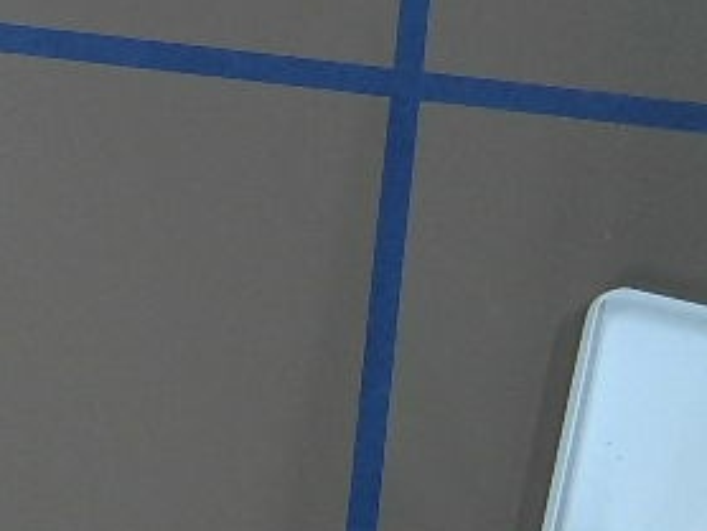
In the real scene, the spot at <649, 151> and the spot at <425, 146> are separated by 75 mm, point to point.
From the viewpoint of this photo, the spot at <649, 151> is 414 mm away.
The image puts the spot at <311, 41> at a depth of 401 mm.
